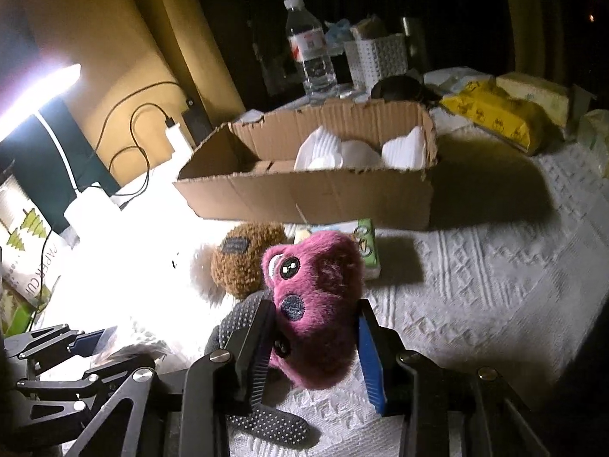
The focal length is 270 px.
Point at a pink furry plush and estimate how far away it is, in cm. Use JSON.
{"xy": [313, 276], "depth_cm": 11.4}
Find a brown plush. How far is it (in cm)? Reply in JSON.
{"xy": [236, 260], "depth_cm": 20.4}
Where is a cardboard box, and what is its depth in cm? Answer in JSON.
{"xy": [239, 175], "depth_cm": 21.5}
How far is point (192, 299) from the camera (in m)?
0.226
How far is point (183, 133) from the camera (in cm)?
38.9
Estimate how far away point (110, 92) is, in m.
0.311
